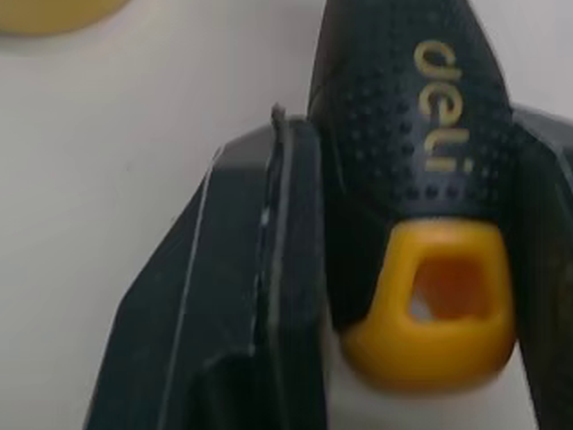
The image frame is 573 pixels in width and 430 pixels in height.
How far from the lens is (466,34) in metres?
0.083

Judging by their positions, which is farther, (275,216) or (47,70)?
(47,70)

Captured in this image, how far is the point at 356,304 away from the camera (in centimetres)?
7.6

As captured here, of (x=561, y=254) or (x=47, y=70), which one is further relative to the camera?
(x=47, y=70)

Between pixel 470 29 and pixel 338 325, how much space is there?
39mm

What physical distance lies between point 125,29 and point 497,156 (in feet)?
0.295

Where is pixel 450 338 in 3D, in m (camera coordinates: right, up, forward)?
(0.017, -0.013, 0.073)

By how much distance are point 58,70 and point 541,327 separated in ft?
0.337

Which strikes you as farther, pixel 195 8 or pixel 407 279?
pixel 195 8

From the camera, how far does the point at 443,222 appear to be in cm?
7.3

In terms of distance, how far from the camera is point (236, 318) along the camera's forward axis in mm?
60

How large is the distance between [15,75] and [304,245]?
93mm

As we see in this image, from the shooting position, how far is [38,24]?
13.5 cm

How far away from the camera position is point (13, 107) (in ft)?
0.434

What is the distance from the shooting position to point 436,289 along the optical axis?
76mm

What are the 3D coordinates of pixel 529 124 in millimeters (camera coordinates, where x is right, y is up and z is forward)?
(28, 11, 80)

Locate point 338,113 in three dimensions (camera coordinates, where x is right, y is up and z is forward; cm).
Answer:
(0.6, 1.2, 8.1)

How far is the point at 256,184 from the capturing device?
0.072 m

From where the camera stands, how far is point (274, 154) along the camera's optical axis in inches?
3.06

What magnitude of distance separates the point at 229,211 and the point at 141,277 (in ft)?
0.034
